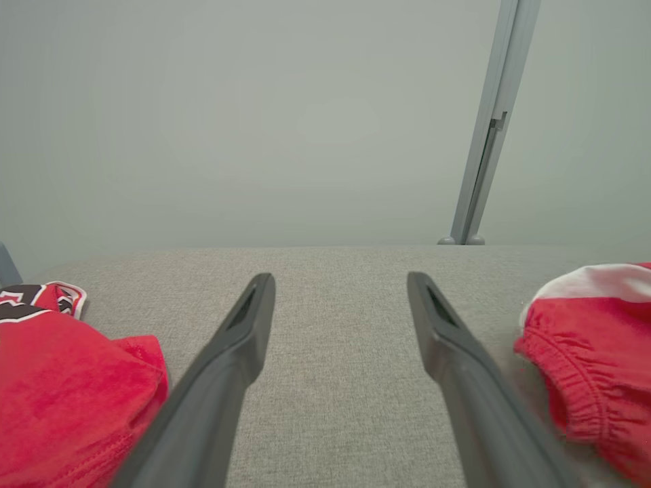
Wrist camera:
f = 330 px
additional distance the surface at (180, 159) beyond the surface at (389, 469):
47 centimetres
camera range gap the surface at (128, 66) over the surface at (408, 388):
35 centimetres
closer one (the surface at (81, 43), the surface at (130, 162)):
the surface at (81, 43)
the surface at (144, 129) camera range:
61 centimetres
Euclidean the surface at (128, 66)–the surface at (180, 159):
16 centimetres
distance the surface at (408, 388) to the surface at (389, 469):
5 centimetres
